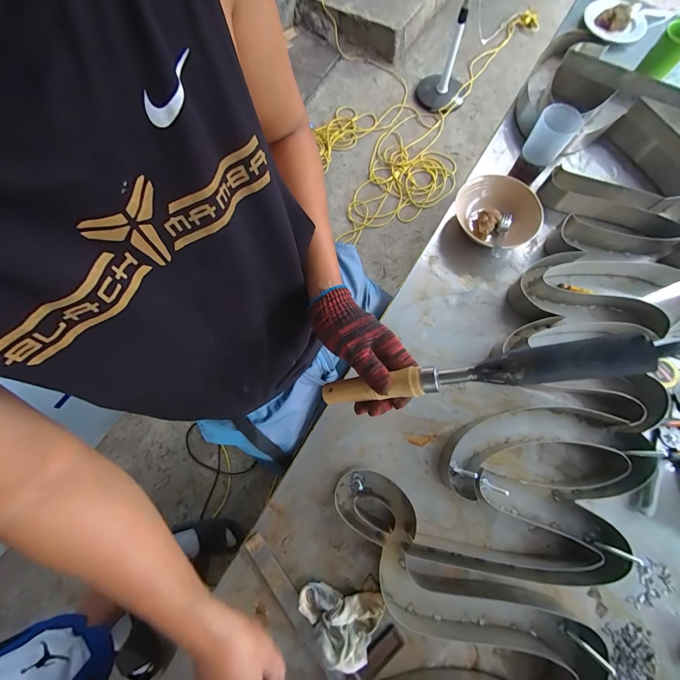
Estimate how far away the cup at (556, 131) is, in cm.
60.9
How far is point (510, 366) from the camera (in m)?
0.293
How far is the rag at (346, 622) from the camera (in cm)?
45.2
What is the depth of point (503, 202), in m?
0.599
